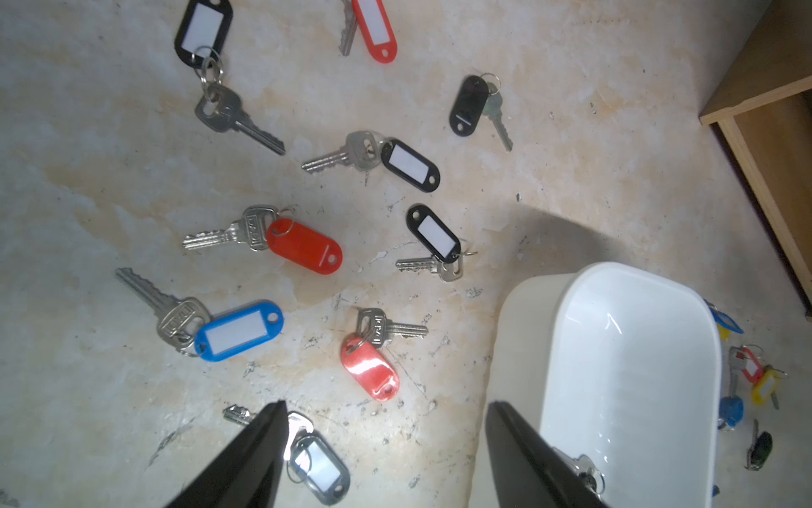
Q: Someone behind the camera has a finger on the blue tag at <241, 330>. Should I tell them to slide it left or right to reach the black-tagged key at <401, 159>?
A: right
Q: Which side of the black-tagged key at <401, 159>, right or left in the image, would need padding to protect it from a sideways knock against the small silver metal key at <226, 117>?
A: left
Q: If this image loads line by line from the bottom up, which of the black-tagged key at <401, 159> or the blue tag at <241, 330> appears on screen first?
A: the blue tag
